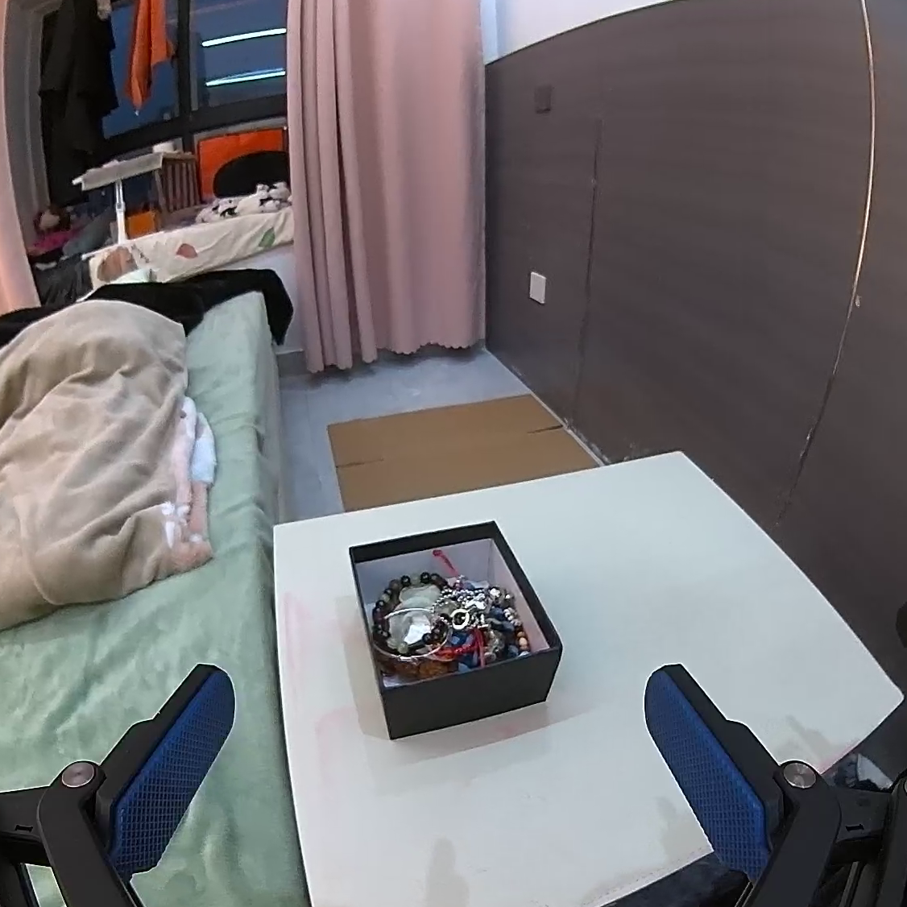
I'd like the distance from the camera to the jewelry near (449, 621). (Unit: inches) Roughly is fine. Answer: The distance from the camera to the jewelry near (449, 621) is 12 inches.
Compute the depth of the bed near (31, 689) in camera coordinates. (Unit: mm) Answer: The bed near (31, 689) lies at roughly 283 millimeters from the camera.
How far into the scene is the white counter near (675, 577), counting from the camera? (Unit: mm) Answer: The estimated depth of the white counter near (675, 577) from the camera is 377 millimeters.
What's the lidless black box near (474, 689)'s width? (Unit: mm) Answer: The lidless black box near (474, 689) is approximately 112 millimeters in width.
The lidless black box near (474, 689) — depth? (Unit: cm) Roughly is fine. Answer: Measured from the camera, the lidless black box near (474, 689) is 27 centimeters away.
